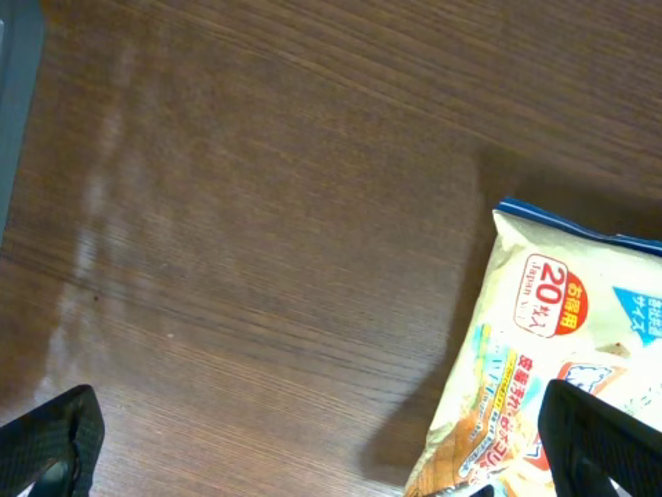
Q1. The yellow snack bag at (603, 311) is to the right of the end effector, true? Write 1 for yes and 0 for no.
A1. 1

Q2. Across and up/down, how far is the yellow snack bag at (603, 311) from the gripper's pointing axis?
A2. Right: 0.135 meters; down: 0.048 meters.

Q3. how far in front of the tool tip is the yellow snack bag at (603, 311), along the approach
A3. 0.108 meters.

